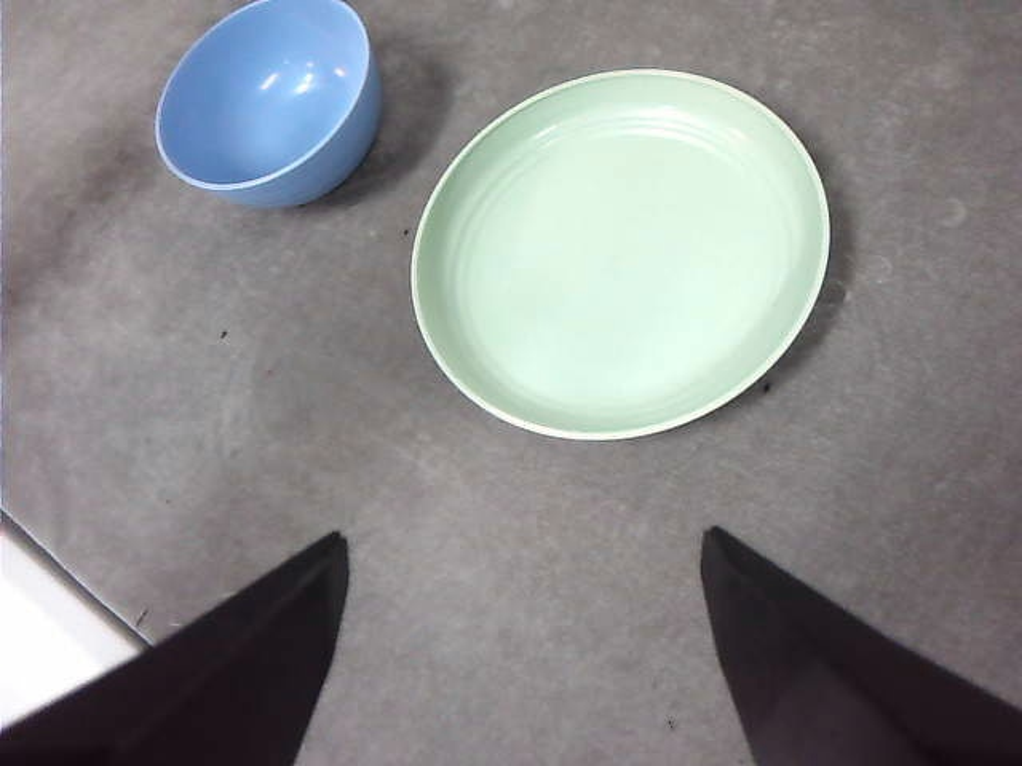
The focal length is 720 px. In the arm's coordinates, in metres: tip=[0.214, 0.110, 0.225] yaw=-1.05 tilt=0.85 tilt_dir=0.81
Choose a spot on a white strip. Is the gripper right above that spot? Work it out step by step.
White strip: at (40, 640)
Spot straight below the gripper: (671, 652)
Error right in the image ≈ -0.327 m
Error up in the image ≈ 0.007 m
Image right, in the arm's axes = (cos(yaw), sin(yaw)) = (cos(-1.05), sin(-1.05)) = (0.498, -0.867)
Image up, in the arm's axes = (-sin(yaw), cos(yaw)) = (0.867, 0.498)
Move = error right × image right + error up × image up = -0.327 × (0.498, -0.867) + 0.007 × (0.867, 0.498) = (-0.157, 0.287) m
Target = tip + move = (0.214, 0.110) + (-0.157, 0.287) = (0.057, 0.397) m
Distance to move = √((-0.157)² + 0.287²) = 0.327 m
Lined up (within 0.02 m)? 0.327 ≥ 0.02, so no
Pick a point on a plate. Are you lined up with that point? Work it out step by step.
Plate: at (621, 254)
Spot straight below the gripper: (671, 652)
Error right in the image ≈ -0.009 m
Error up in the image ≈ 0.187 m
Image right, in the arm's axes = (cos(yaw), sin(yaw)) = (cos(-1.05), sin(-1.05)) = (0.498, -0.867)
Image up, in the arm's axes = (-sin(yaw), cos(yaw)) = (0.867, 0.498)
Move = error right × image right + error up × image up = -0.009 × (0.498, -0.867) + 0.187 × (0.867, 0.498) = (0.158, 0.101) m
Target = tip + move = (0.214, 0.110) + (0.158, 0.101) = (0.372, 0.211) m
Distance to move = √(0.158² + 0.101²) = 0.188 m
Lined up (within 0.02 m)? 0.188 ≥ 0.02, so no
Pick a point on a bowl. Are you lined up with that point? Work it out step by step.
Bowl: at (269, 99)
Spot straight below the gripper: (671, 652)
Error right in the image ≈ -0.225 m
Error up in the image ≈ 0.330 m
Image right, in the arm's axes = (cos(yaw), sin(yaw)) = (cos(-1.05), sin(-1.05)) = (0.498, -0.867)
Image up, in the arm's axes = (-sin(yaw), cos(yaw)) = (0.867, 0.498)
Move = error right × image right + error up × image up = -0.225 × (0.498, -0.867) + 0.330 × (0.867, 0.498) = (0.174, 0.359) m
Target = tip + move = (0.214, 0.110) + (0.174, 0.359) = (0.388, 0.469) m
Distance to move = √(0.174² + 0.359²) = 0.399 m
Lined up (within 0.02 m)? 0.399 ≥ 0.02, so no
